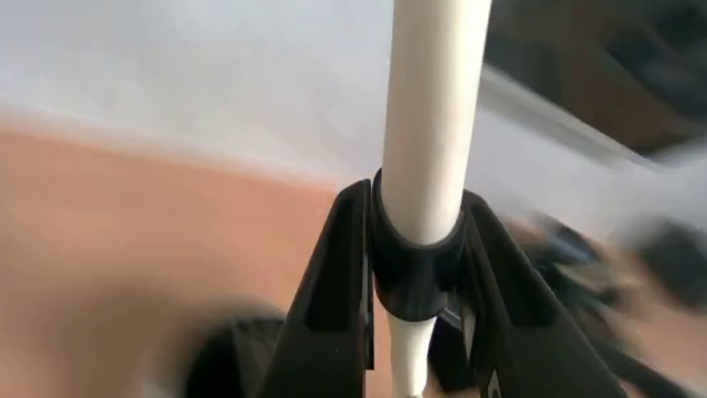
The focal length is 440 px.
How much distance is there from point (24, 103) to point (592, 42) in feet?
2.589

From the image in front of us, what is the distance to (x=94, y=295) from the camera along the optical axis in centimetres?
48.3

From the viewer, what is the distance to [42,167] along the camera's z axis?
571 millimetres

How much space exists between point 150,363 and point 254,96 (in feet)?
1.258

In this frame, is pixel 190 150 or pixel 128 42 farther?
pixel 190 150

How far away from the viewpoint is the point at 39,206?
0.530 meters

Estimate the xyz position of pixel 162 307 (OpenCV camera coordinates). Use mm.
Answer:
(-223, 128, 511)

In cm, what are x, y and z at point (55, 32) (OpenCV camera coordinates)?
(-34.6, -19.3, 52.7)

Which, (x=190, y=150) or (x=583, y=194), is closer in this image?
(x=190, y=150)

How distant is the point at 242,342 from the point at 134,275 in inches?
9.31

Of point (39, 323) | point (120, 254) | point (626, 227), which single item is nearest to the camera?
point (39, 323)

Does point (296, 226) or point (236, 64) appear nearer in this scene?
point (236, 64)

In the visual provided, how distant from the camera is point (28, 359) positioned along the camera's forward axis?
410 mm

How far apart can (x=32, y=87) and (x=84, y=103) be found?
0.184 ft

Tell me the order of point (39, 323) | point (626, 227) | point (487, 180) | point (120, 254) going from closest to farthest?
point (39, 323) → point (120, 254) → point (487, 180) → point (626, 227)

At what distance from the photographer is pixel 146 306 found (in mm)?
503

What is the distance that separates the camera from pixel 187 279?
0.556 m

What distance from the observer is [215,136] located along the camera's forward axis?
0.688m

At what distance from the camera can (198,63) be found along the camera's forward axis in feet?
1.954

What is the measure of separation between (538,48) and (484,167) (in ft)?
1.036

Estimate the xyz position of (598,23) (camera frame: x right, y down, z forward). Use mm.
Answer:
(352, -252, 603)

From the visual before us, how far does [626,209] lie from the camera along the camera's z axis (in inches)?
48.50

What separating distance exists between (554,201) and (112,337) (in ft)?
3.353
